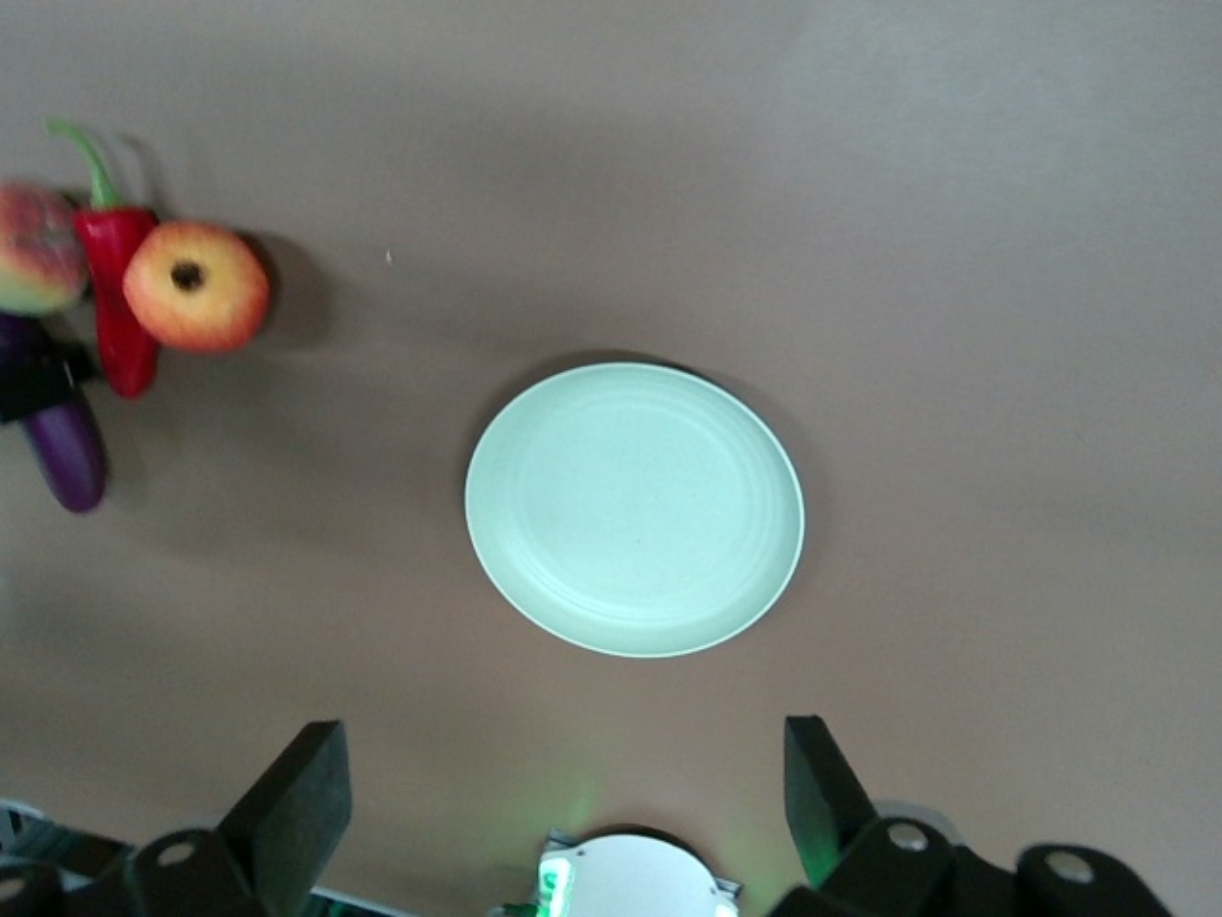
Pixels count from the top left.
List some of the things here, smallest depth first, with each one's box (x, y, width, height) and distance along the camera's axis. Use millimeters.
- red apple: [124, 220, 145, 132], 414 mm
- red chili pepper: [48, 120, 112, 277], 439 mm
- red apple: [0, 181, 88, 136], 443 mm
- light green plate: [466, 363, 338, 294], 507 mm
- purple eggplant: [0, 313, 107, 201], 519 mm

